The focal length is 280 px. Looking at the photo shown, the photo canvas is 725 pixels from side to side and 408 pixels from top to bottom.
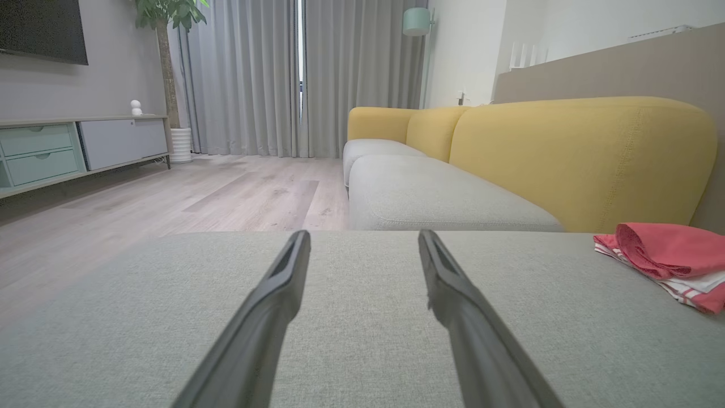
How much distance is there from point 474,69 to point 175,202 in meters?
2.313

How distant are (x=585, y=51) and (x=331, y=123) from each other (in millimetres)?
2784

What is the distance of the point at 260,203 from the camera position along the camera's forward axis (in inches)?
71.65

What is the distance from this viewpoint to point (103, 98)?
2181 millimetres

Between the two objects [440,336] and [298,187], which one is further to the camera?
[298,187]

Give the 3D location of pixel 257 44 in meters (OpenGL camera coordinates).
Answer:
(-1.264, 2.078, -3.293)

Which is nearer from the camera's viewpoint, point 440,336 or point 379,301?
point 440,336

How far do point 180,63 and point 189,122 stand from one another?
27.09 inches

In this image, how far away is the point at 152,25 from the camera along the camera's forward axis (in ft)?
8.403

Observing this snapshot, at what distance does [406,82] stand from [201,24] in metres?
2.547

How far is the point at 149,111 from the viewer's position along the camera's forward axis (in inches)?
108.13

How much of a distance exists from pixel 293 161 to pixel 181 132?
119.6 cm

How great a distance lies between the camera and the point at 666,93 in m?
0.785

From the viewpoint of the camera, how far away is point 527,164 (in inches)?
38.52

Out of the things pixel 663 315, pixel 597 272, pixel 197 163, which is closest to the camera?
pixel 663 315

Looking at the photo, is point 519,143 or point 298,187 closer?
point 519,143

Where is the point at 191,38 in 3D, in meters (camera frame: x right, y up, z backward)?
(-2.046, 2.127, -3.220)

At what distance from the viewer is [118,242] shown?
119.6 centimetres

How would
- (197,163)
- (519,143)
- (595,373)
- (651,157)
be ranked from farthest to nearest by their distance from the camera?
1. (197,163)
2. (519,143)
3. (651,157)
4. (595,373)

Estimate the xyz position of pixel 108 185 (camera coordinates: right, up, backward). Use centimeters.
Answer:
(-191.8, 23.7, -202.7)

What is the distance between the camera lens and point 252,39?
10.728ft

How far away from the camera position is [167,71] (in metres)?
2.723

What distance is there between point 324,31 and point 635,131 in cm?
352.1
